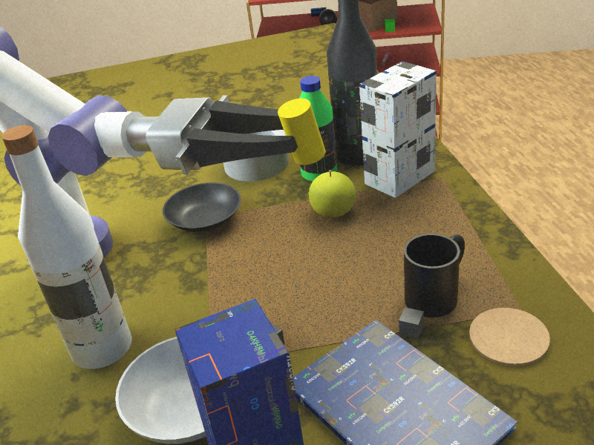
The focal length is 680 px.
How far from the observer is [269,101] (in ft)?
4.42

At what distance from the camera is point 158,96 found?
1420 mm

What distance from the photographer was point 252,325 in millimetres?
560

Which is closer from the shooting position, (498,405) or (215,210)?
(498,405)

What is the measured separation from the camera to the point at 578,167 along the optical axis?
2.33m

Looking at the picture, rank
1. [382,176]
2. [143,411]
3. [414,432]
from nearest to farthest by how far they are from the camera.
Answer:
[414,432] → [143,411] → [382,176]

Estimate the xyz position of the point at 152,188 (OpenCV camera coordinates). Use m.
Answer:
(-0.240, -0.056, 1.128)

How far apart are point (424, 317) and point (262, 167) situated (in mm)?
405

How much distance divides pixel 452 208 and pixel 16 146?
1.984ft

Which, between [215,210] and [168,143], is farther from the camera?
[215,210]

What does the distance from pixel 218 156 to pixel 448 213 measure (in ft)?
1.31

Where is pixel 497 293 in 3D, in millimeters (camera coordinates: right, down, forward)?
(249, 88, 843)

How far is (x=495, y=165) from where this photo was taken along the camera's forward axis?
2395mm

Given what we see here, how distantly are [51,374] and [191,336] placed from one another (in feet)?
1.12

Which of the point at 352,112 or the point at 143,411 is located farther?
the point at 352,112

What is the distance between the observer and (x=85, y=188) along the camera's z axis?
3.783ft

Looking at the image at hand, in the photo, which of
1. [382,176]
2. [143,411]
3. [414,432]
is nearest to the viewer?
[414,432]

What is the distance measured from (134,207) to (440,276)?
53.2 centimetres

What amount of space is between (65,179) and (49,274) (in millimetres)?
224

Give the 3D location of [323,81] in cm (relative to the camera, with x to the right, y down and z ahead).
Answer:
(5.4, -28.9, 139.4)

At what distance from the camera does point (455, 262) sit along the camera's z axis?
2.569 feet

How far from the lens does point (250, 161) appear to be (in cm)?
109.1

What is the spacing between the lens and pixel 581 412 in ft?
2.27
